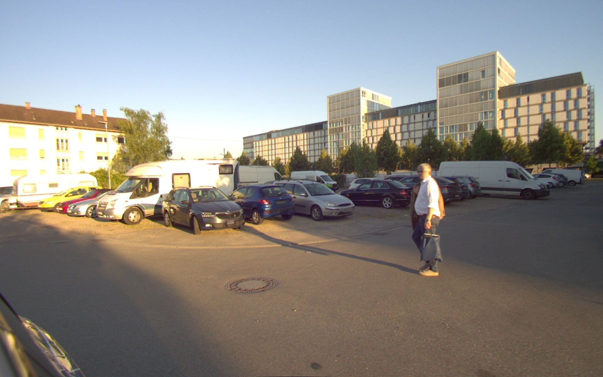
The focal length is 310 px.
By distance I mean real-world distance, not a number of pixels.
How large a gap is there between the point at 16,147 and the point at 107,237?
44.9 meters

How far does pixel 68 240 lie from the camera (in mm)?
9450

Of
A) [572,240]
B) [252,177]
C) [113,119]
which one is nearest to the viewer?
[572,240]

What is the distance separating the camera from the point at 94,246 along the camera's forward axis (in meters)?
8.32

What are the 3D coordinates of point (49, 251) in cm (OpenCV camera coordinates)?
(-595, 151, 755)

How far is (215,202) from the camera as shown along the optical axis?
10192mm

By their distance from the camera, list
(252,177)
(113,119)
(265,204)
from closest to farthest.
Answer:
1. (265,204)
2. (252,177)
3. (113,119)

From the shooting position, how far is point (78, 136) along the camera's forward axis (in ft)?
153

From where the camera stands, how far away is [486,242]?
23.9ft

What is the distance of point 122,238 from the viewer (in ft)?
31.2

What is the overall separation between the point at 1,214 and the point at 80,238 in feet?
51.7

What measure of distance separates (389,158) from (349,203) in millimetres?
62866

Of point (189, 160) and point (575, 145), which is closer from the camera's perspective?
point (189, 160)

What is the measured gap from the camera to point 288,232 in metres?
9.96

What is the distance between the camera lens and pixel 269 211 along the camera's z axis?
36.9 feet

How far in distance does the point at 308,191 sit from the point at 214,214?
14.9 ft

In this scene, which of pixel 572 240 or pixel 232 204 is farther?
pixel 232 204

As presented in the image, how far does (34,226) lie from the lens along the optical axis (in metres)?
13.4

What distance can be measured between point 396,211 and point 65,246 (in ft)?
41.5

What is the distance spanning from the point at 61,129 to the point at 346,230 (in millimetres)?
50638

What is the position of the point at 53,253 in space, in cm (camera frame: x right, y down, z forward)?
(-574, 150, 739)

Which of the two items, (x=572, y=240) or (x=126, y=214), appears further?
(x=126, y=214)

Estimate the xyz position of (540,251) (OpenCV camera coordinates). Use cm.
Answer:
(495, 127, 637)
